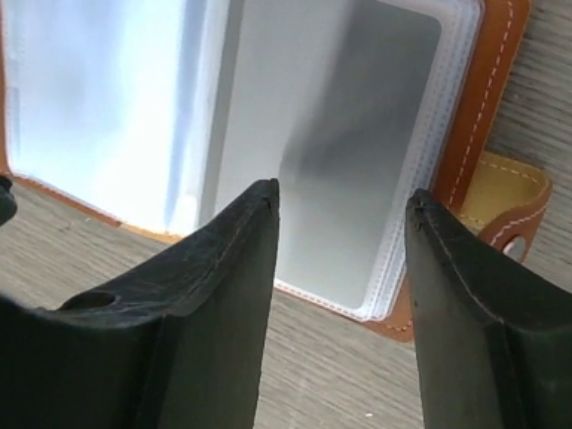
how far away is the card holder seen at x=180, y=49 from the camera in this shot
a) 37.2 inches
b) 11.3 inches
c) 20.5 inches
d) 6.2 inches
d

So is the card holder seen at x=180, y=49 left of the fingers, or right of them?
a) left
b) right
a

